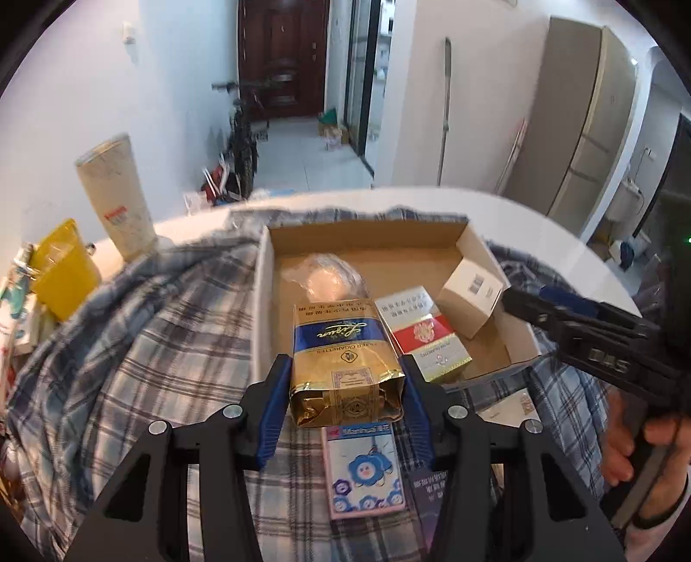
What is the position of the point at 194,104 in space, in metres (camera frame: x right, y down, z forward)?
(-1.067, -1.323, 1.295)

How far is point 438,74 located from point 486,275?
138.7 cm

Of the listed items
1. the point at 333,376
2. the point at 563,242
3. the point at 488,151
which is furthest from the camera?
the point at 488,151

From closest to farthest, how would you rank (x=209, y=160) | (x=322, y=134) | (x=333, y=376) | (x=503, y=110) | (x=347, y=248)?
(x=333, y=376) < (x=347, y=248) < (x=503, y=110) < (x=209, y=160) < (x=322, y=134)

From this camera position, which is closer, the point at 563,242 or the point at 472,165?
the point at 563,242

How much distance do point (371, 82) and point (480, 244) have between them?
7.570 ft

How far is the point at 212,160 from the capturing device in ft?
6.117

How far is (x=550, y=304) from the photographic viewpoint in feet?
0.410

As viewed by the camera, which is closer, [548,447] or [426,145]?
[548,447]

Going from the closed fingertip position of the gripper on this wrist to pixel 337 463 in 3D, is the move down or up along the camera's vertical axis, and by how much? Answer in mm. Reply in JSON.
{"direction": "down", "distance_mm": 77}

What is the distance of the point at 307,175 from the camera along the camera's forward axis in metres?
2.047

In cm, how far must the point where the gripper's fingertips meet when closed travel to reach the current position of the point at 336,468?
8.1

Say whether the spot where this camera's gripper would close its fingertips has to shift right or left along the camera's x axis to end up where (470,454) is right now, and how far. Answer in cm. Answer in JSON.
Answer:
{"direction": "right", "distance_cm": 3.3}

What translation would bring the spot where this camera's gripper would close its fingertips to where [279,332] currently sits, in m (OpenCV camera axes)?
(-0.059, 0.002, 0.101)

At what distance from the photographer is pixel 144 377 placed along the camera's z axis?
0.184 meters

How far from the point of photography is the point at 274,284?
0.264 metres

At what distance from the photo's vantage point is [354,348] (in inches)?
4.55

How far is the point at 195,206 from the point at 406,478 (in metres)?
1.610

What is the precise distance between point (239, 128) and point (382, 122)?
118.9 cm

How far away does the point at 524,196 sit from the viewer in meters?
1.460

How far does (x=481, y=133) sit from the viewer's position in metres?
1.268

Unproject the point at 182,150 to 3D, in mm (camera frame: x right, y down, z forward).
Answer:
(-997, -867, 1231)

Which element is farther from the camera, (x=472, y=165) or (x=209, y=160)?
(x=209, y=160)

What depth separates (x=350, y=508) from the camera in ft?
0.412

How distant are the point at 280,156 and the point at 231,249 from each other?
8.137ft

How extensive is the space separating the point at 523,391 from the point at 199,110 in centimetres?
228.3

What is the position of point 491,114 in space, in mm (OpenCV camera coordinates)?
(897, -1082, 1171)
